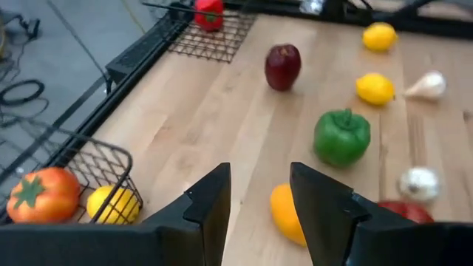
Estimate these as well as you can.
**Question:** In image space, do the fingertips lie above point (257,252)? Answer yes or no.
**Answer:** Yes

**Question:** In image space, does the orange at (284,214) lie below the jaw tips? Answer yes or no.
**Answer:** Yes

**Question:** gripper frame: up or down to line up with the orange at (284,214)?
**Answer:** Down

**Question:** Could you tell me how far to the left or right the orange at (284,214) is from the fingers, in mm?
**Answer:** 46 mm right

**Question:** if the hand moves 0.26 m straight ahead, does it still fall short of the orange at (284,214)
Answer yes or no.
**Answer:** No

